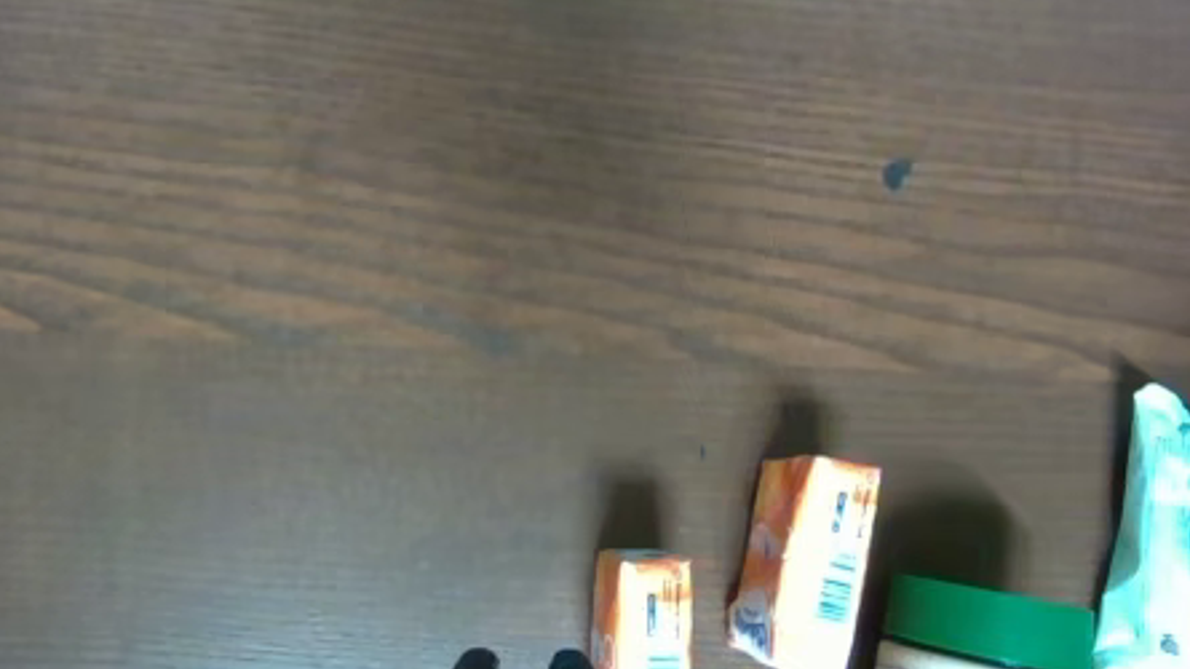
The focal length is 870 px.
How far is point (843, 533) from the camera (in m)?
0.29
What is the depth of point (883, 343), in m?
0.36
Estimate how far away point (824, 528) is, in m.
0.29
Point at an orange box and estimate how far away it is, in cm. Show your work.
Pixel: (814, 512)
Opposite edges: (748, 555), (861, 578)
Span in the image = √((861 - 748)² + (578 - 555)²) = 115 px
Physical span ≈ 4.1 cm
Distance from the camera = focal length × physical span / span in the image = 870 × 4.1 / 115 = 31.0 cm
